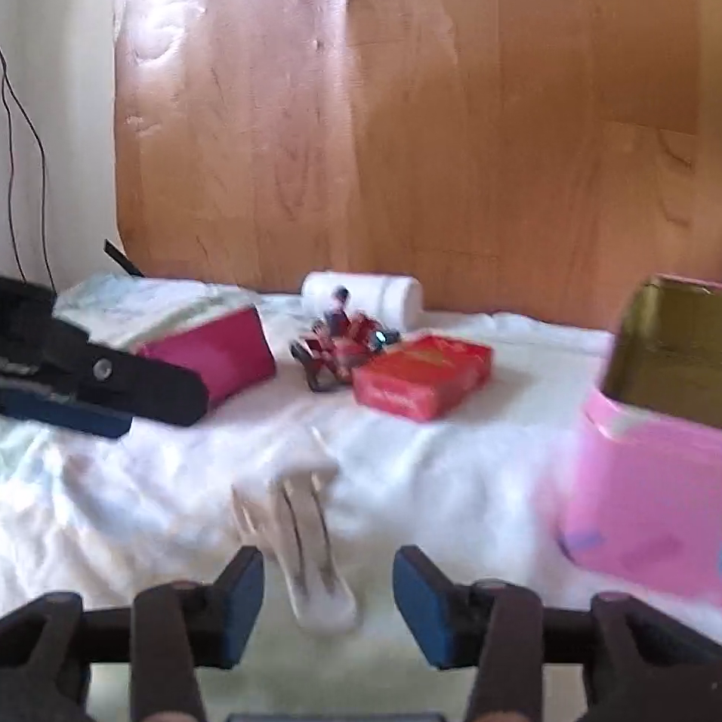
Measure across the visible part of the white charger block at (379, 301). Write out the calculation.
Real size ~ 11.1 cm
Edges: (303, 298), (422, 304)
Apparent size = sqrt((422 - 303)**2 + (304 - 298)**2) = 119 px
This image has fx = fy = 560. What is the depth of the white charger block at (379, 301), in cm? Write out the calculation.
Distance = focal length * real size / apparent size = 560 * 11.1 / 119 = 52.2 cm
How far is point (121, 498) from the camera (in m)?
0.257
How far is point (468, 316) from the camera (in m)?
0.506
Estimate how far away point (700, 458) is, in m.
0.158
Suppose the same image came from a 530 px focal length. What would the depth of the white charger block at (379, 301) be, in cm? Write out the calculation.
Distance = focal length * real size / apparent size = 530 * 11.1 / 119 = 49.4 cm
